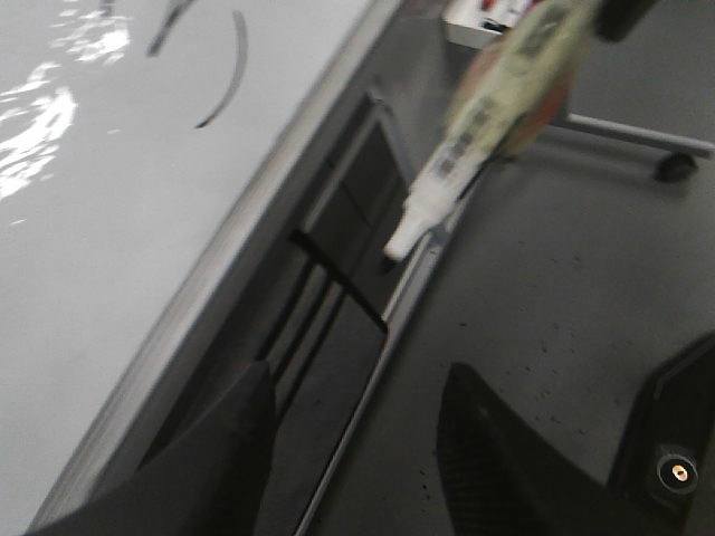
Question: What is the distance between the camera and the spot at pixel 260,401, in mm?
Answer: around 93mm

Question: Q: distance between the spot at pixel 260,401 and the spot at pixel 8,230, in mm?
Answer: around 228mm

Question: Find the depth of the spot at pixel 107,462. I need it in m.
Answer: around 0.29m

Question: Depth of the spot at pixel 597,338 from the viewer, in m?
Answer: around 1.02m

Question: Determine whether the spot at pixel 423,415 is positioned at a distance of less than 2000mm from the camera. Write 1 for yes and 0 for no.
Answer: 1

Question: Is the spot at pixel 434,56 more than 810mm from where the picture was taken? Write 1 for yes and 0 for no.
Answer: 0

